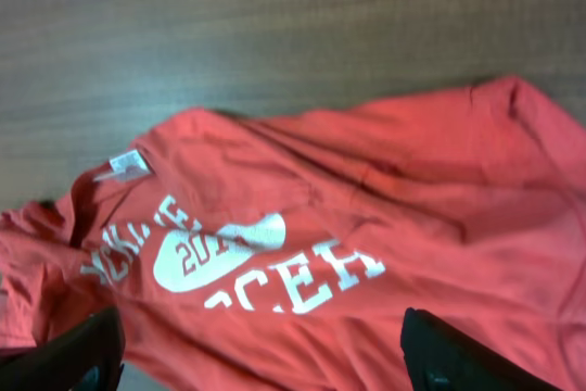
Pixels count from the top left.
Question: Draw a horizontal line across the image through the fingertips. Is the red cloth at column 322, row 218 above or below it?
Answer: above

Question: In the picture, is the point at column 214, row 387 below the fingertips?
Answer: yes

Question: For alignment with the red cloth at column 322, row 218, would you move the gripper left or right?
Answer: right

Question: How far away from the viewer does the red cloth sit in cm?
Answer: 27.5 cm

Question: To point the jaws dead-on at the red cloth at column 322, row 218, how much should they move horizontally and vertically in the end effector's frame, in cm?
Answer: 4.0 cm to the right and 6.1 cm down

